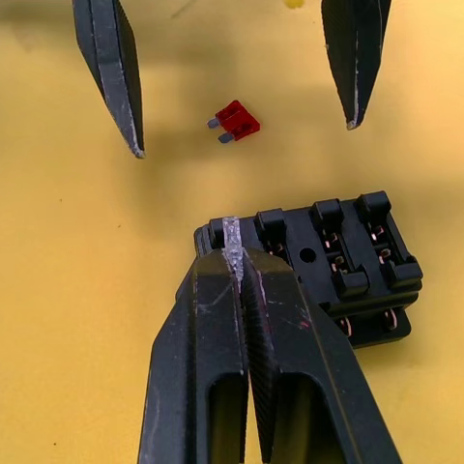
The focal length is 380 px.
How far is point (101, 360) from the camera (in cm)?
12.5
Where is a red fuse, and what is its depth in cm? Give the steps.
Pixel: (234, 118)
Edge pixels: (222, 110), (243, 136)
Apparent size = √((243 − 222)² + (136 − 110)²) = 33 px
Real size ≈ 1.6 cm
Distance = focal length × real size ÷ apparent size = 380 × 1.6 ÷ 33 = 18.4 cm
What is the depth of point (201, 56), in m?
0.191
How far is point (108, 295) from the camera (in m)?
0.135
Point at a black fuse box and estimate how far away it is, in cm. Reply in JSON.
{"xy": [346, 251], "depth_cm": 12.2}
